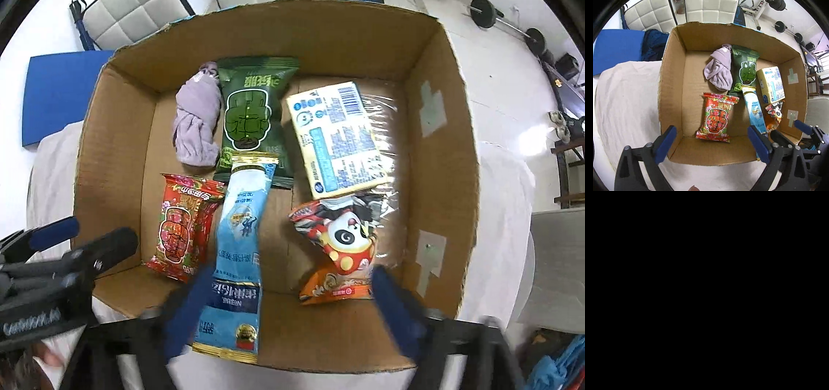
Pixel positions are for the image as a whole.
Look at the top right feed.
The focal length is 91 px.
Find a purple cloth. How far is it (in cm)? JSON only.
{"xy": [720, 72], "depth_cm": 19.1}
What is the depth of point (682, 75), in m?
0.211
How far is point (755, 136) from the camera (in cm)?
9.0
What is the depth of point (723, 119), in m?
0.196
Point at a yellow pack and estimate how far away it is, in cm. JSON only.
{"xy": [771, 84], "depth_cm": 18.4}
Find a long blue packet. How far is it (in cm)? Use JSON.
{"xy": [754, 109], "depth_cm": 16.7}
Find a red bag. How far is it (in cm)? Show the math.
Location: (717, 117)
Edges: (713, 140), (721, 94)
Size in pixels = sqrt((721 - 713)**2 + (140 - 94)**2) = 47 px
True size ~ 10.6 cm
Distance from the camera = focal length * true size / size in pixels = 91 * 10.6 / 47 = 20.5 cm
